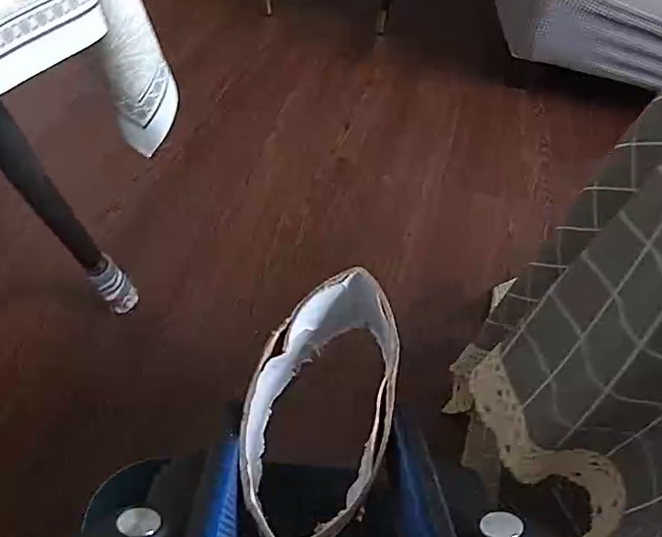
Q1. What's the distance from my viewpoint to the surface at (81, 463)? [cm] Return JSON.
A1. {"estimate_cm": 61.3}

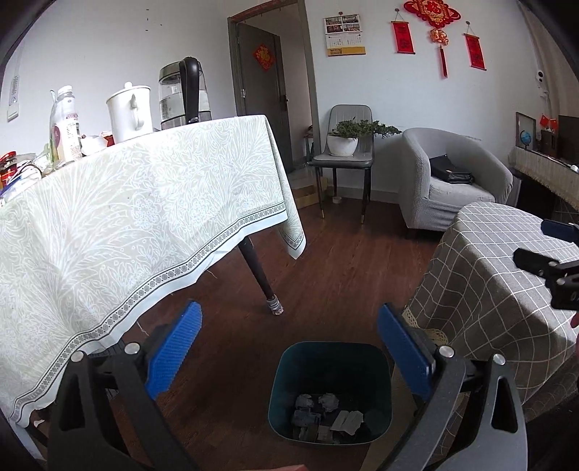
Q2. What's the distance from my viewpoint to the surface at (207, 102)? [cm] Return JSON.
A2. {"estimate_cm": 51.0}

